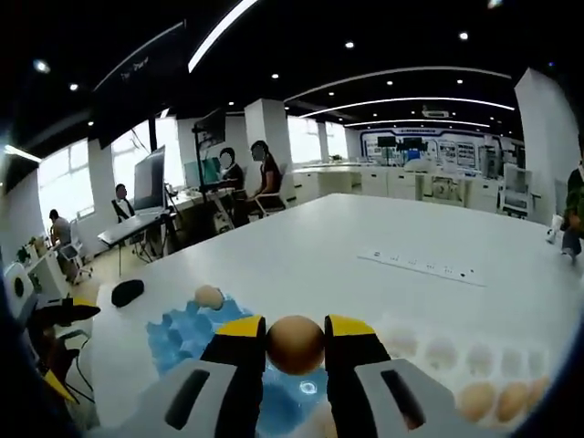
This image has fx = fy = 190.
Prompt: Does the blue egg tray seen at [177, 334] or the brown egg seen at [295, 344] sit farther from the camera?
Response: blue egg tray

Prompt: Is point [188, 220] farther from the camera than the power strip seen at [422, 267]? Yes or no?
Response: yes

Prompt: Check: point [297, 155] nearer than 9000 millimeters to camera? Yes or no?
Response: yes

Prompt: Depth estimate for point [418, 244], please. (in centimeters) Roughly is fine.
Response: 41

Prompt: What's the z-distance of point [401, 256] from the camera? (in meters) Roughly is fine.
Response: 0.37

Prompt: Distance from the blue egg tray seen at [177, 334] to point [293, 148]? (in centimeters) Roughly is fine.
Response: 573

